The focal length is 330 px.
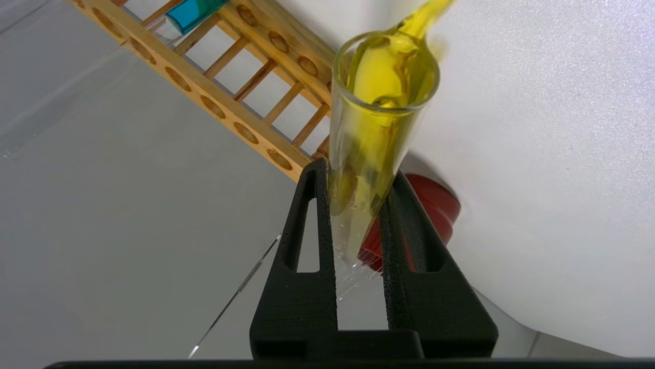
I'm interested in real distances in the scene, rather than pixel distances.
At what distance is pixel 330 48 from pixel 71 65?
1.159 ft

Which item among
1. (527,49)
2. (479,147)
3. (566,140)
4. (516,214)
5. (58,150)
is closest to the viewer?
(527,49)

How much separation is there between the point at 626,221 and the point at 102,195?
0.491 meters

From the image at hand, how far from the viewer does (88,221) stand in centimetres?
38.3

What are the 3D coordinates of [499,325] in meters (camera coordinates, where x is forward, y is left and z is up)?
(0.500, -0.267, -0.218)

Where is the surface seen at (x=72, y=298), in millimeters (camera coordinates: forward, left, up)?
(370, 285, -132)

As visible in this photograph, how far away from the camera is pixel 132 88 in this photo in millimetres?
414

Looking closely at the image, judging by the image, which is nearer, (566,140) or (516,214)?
(566,140)

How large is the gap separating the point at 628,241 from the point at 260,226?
0.358 meters

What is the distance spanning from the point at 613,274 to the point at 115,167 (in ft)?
1.672

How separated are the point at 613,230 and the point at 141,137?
0.471 metres

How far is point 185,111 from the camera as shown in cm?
42.7

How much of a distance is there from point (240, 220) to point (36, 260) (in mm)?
225

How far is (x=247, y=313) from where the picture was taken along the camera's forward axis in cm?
41.5

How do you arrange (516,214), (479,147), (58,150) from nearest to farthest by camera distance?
(479,147)
(516,214)
(58,150)

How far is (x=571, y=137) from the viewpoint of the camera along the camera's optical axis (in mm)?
181

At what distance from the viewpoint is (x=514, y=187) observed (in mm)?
246

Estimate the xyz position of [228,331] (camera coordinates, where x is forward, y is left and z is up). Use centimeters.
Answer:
(40.7, 11.9, -18.5)

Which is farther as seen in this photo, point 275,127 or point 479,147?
point 275,127

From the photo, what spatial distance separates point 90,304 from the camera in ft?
1.227

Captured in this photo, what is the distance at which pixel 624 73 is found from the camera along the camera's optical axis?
0.141 meters

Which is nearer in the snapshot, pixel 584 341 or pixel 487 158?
pixel 487 158

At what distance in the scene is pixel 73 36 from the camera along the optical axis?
404mm
